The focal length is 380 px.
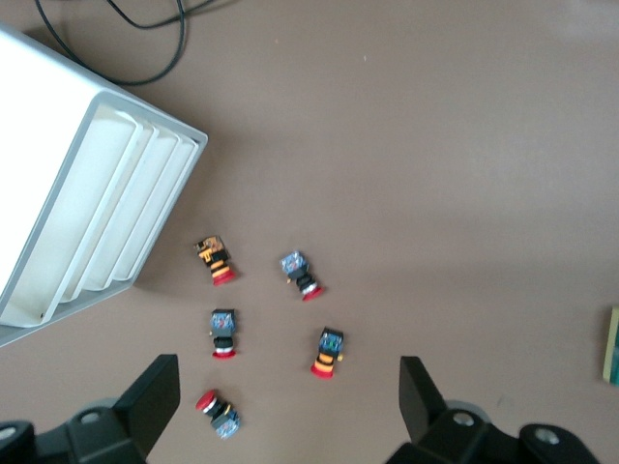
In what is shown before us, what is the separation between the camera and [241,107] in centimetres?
59.0

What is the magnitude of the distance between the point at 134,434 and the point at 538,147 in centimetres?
64.5

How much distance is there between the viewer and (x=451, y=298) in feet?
1.998

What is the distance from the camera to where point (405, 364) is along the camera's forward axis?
145 millimetres

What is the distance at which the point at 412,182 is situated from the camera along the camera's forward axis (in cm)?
59.1

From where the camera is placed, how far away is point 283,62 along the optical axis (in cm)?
57.9

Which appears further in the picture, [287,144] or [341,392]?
[341,392]

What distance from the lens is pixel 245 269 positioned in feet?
2.032

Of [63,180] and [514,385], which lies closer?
[63,180]

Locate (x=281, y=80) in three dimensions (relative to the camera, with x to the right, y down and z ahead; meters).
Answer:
(-0.048, -0.242, 0.582)

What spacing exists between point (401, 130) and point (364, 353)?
0.368 m

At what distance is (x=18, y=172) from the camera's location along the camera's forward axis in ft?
1.105

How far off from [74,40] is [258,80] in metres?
0.302

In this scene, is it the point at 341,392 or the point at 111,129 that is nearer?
the point at 111,129

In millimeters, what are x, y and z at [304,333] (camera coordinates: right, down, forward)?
(-14, 164, 627)

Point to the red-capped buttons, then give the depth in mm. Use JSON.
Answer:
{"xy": [329, 351], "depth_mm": 598}

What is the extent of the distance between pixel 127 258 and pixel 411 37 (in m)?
0.549

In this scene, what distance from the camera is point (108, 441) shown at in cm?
9.5
